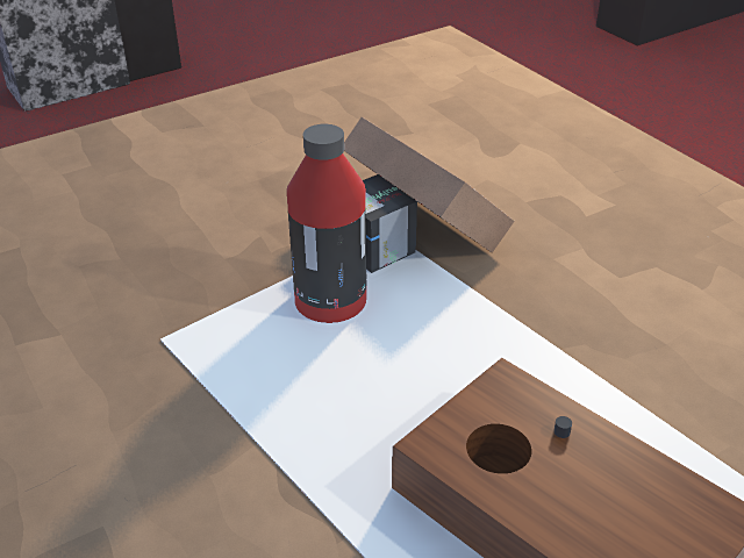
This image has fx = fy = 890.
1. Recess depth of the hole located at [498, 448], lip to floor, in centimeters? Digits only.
3.1
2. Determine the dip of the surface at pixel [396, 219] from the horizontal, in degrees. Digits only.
90
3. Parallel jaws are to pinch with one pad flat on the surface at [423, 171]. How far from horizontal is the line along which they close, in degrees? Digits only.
46
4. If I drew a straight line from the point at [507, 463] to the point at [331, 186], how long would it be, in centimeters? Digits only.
23.2
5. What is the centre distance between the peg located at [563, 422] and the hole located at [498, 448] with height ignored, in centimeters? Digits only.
4.4
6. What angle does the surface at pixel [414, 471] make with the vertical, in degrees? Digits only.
1
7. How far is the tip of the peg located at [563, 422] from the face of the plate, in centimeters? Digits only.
0.9
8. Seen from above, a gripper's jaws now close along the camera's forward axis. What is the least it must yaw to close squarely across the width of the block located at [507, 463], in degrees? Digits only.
44
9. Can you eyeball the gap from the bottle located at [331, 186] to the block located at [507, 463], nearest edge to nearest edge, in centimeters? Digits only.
14.1
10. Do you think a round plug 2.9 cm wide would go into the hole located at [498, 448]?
yes
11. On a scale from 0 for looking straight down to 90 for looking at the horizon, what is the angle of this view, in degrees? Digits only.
52
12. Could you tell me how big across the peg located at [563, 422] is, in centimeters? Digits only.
1.1
